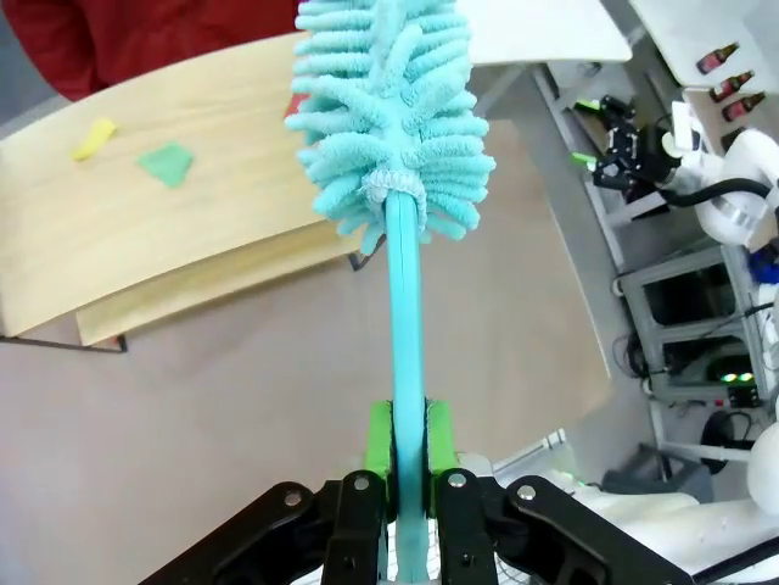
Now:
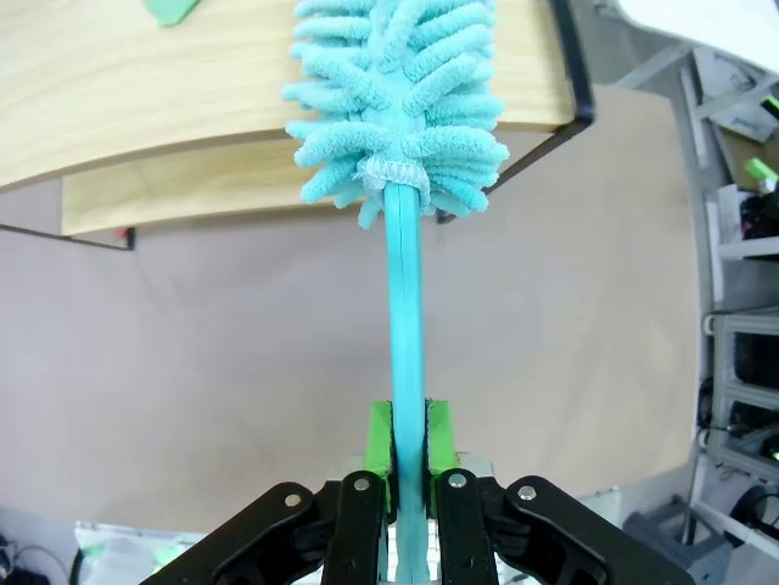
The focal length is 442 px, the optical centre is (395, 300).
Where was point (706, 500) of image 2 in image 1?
[672, 438]
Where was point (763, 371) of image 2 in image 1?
[680, 308]
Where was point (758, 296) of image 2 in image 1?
[658, 247]
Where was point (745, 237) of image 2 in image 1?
[628, 201]
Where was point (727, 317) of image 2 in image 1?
[631, 275]
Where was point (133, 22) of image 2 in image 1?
[147, 186]
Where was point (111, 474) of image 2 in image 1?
[152, 543]
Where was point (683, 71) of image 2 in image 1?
[536, 73]
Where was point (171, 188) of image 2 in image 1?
[164, 292]
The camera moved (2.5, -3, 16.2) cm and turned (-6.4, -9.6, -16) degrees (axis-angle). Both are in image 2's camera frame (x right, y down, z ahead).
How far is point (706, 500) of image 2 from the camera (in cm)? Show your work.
Match in image 1: (672, 438)
Lens distortion: too large to triangulate
Depth ≈ 159.1 cm
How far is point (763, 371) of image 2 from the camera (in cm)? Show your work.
Match in image 1: (680, 308)
Lens distortion: too large to triangulate
Depth ≈ 142.8 cm
